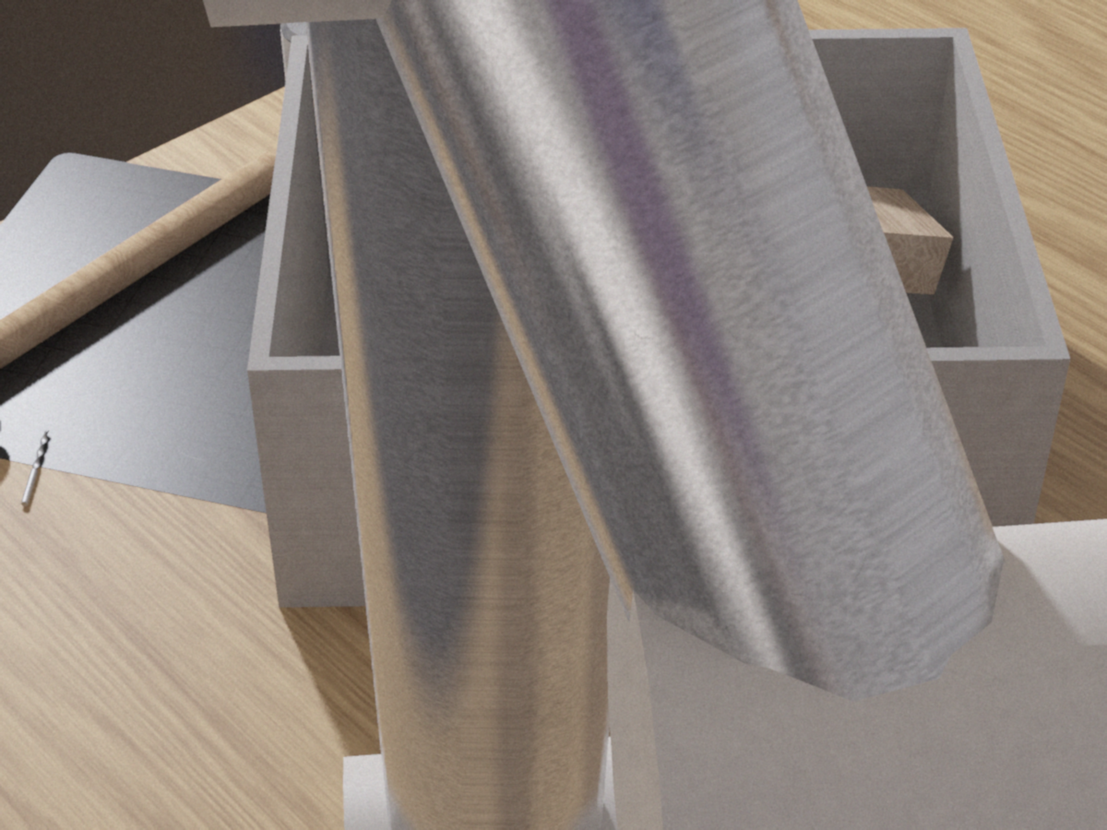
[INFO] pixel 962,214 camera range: 1206 mm.
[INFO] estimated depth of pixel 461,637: 595 mm.
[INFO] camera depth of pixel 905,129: 1268 mm.
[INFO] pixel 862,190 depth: 411 mm.
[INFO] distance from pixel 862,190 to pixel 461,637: 230 mm.
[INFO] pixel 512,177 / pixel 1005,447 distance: 701 mm.
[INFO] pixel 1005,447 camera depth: 1050 mm.
